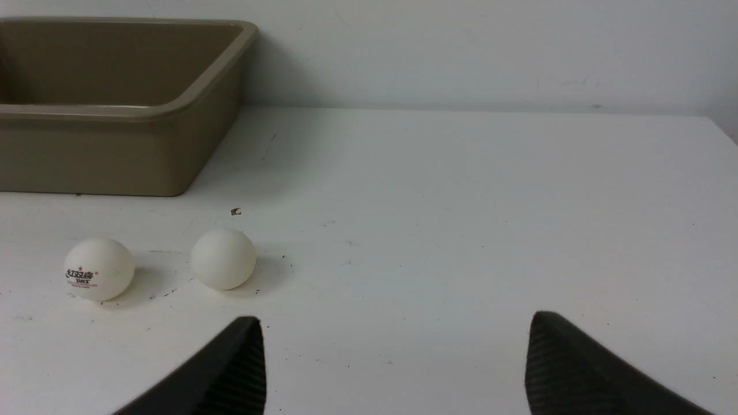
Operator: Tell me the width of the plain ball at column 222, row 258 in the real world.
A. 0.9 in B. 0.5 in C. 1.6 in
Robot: C. 1.6 in
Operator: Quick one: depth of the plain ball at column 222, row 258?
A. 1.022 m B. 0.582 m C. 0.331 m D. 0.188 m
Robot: C. 0.331 m
